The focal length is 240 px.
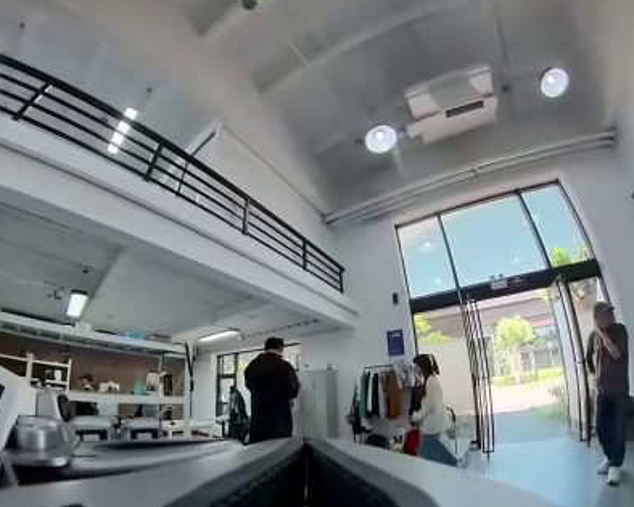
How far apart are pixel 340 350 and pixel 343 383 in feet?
2.054

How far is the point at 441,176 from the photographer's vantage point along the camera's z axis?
4248mm

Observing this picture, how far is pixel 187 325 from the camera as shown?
4103 mm

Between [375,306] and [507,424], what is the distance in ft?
9.737

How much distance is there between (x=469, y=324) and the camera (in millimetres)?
3523

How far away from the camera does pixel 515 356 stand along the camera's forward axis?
2.964 meters

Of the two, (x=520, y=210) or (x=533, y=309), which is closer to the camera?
(x=533, y=309)

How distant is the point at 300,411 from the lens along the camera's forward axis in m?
3.566

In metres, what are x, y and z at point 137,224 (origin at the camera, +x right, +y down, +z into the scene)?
(-1.335, -0.283, 1.615)

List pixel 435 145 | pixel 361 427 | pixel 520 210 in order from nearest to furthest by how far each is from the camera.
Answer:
1. pixel 361 427
2. pixel 520 210
3. pixel 435 145

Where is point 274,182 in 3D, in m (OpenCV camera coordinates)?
(-0.698, -1.198, 4.102)

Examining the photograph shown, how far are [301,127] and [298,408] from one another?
514.9 centimetres

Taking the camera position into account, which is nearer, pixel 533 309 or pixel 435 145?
pixel 533 309

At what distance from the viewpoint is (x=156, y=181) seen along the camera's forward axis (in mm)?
2070

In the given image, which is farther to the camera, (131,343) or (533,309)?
(533,309)

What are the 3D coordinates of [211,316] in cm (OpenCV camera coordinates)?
(-178.9, 100.2, 377.4)

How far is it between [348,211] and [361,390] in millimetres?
3416

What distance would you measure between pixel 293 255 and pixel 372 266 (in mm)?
1693

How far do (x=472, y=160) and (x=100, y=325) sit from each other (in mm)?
7786

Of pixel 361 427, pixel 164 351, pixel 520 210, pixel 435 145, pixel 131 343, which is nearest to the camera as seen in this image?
pixel 131 343

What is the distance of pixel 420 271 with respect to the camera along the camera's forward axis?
4356 mm

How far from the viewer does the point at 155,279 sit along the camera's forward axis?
2.622 meters

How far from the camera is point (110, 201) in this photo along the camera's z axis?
147.2cm
